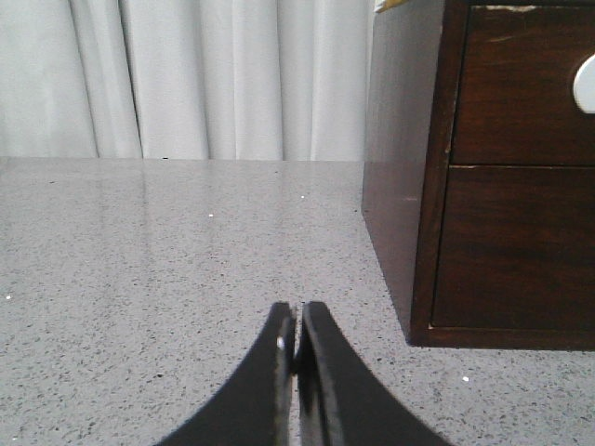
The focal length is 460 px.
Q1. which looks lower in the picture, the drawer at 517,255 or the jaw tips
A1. the jaw tips

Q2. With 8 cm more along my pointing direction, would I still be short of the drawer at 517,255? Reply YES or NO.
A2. YES

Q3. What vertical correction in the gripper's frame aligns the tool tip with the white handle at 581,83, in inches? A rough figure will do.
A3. up 2

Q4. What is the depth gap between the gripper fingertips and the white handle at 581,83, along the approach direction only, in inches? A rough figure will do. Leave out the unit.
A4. 5

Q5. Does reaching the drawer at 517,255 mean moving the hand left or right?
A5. right

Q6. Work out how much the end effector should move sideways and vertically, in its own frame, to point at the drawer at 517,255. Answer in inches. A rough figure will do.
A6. right 5, then down 2

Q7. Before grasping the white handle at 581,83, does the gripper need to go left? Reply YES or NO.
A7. NO

